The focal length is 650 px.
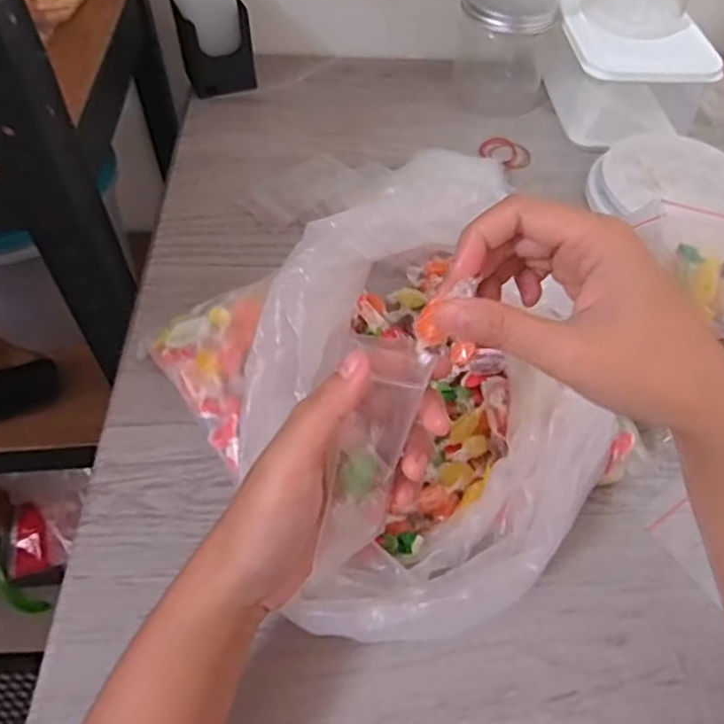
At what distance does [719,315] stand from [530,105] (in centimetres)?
35.7

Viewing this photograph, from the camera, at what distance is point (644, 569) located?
0.367 meters

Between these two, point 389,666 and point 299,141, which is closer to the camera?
point 389,666

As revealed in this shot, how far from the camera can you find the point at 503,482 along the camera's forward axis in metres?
0.342

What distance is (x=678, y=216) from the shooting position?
14.69 inches

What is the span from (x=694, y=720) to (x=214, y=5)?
2.074 ft

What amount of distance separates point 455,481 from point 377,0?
49.8cm

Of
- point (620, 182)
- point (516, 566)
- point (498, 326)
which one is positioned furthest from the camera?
point (620, 182)

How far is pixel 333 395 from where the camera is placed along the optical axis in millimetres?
247

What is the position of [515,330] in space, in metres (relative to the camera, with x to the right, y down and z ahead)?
(0.055, -0.012, 0.225)

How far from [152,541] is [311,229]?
0.630 feet

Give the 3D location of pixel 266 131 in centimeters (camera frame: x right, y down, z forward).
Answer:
(-8.9, -22.1, 59.8)

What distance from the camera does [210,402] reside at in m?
0.389

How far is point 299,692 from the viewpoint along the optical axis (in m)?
0.341

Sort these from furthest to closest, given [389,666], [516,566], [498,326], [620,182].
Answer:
[620,182], [389,666], [516,566], [498,326]

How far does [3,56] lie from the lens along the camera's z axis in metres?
0.355

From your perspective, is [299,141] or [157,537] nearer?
[157,537]

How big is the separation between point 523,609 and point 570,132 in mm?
438

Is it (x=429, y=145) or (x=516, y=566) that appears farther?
(x=429, y=145)

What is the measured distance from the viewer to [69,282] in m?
0.494

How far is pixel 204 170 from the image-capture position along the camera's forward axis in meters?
0.564

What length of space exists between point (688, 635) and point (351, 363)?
24.9 cm

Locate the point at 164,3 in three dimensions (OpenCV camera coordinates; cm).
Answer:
(-19.1, -35.2, 61.0)
